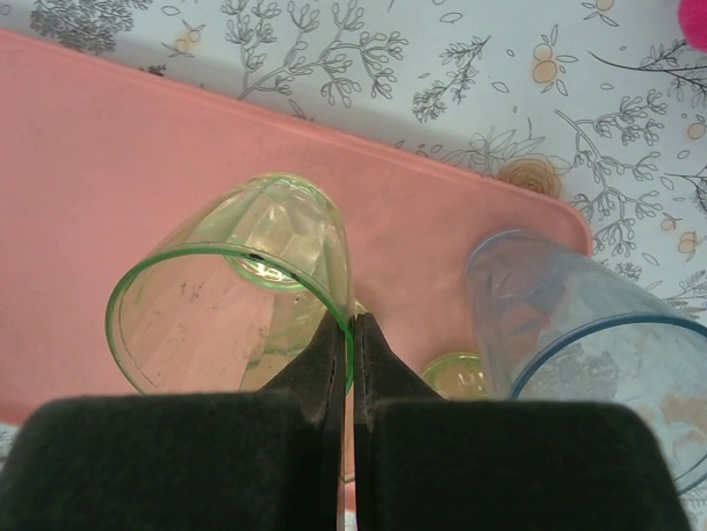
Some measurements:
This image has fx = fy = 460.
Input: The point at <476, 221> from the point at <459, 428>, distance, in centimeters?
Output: Roughly 25.2 centimeters.
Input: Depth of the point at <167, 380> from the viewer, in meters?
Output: Roughly 0.148 meters.
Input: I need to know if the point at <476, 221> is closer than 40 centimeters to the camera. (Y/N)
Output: Y.
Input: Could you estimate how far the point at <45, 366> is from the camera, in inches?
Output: Roughly 12.9 inches.
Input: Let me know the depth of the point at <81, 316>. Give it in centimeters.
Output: Roughly 31.0 centimeters.
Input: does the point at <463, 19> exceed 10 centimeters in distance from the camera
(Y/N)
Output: Y.
